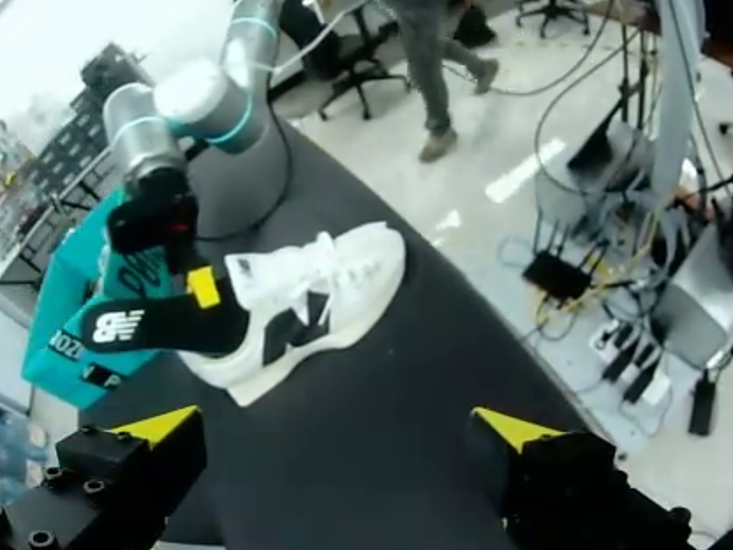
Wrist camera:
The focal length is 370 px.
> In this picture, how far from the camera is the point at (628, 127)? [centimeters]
Approximately 96.1cm.
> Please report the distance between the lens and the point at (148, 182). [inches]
Its depth is about 15.1in.
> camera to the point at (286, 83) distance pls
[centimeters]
The point at (286, 83) sits about 305.2cm away.
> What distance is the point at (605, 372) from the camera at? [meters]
0.801m, roughly.
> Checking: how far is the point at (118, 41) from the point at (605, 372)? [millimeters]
3567mm
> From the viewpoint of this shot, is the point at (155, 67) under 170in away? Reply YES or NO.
YES
